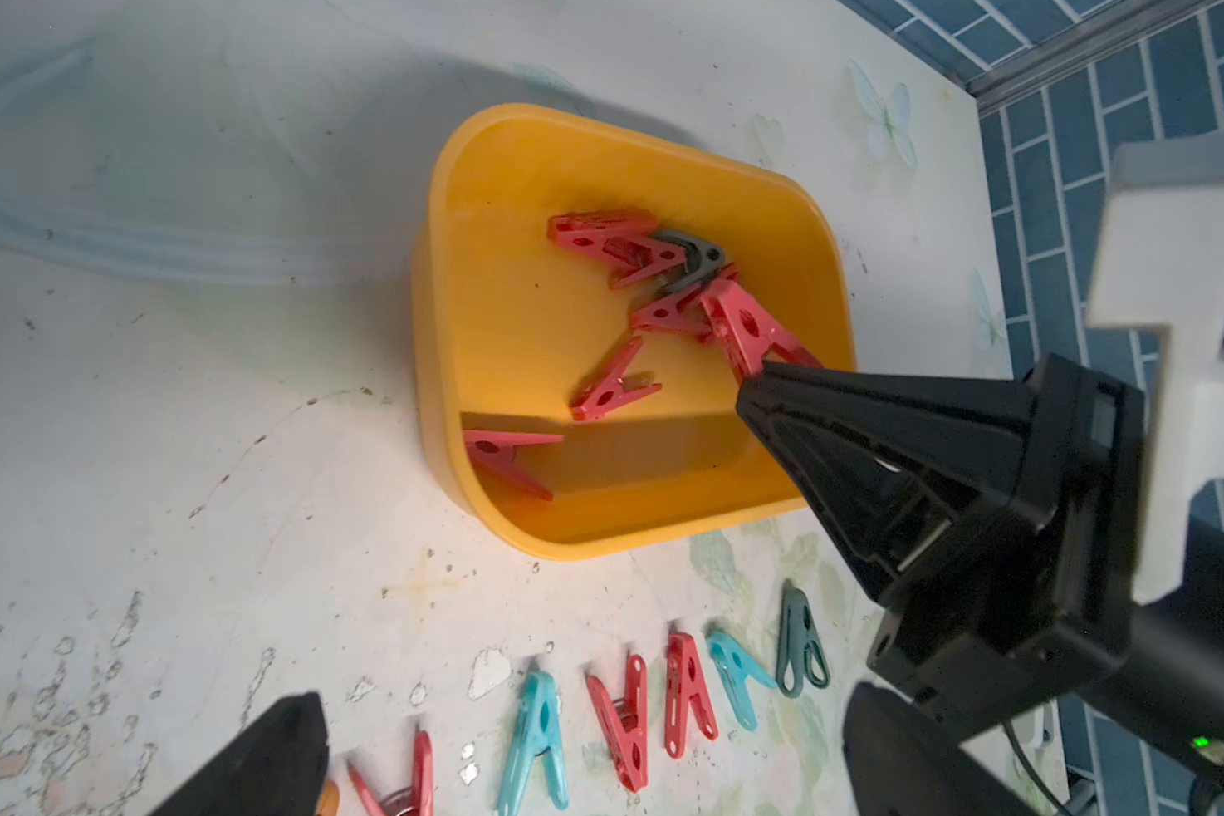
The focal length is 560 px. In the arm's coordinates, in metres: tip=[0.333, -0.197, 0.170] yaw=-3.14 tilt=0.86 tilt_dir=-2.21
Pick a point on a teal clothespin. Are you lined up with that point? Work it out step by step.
Teal clothespin: at (537, 737)
Going straight down, the gripper lands at: (359, 577)
Offset right in the image ≈ 0.076 m
Offset up in the image ≈ -0.067 m
Image right, in the arm's axes = (cos(yaw), sin(yaw)) = (cos(-3.14), sin(-3.14)) = (-1.000, -0.002)
Image up, in the arm's axes = (-sin(yaw), cos(yaw)) = (0.002, -1.000)
Move = offset right * image right + offset up * image up = 0.076 * (-1.000, -0.002) + (-0.067) * (0.002, -1.000) = (-0.076, 0.067) m
Goal = tip + move = (0.333, -0.197) + (-0.076, 0.067) = (0.257, -0.130) m
Distance to move = sqrt((-0.076)^2 + 0.067^2) = 0.101 m
Lined up (within 0.02 m)? 0.101 >= 0.02, so no
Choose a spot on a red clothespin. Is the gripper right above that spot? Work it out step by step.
Red clothespin: at (620, 724)
Going straight down, the gripper lands at: (359, 577)
Offset right in the image ≈ 0.128 m
Offset up in the image ≈ -0.075 m
Image right, in the arm's axes = (cos(yaw), sin(yaw)) = (cos(-3.14), sin(-3.14)) = (-1.000, -0.002)
Image up, in the arm's axes = (-sin(yaw), cos(yaw)) = (0.002, -1.000)
Move = offset right * image right + offset up * image up = 0.128 * (-1.000, -0.002) + (-0.075) * (0.002, -1.000) = (-0.128, 0.075) m
Goal = tip + move = (0.333, -0.197) + (-0.128, 0.075) = (0.205, -0.122) m
Distance to move = sqrt((-0.128)^2 + 0.075^2) = 0.148 m
Lined up (within 0.02 m)? 0.148 >= 0.02, so no
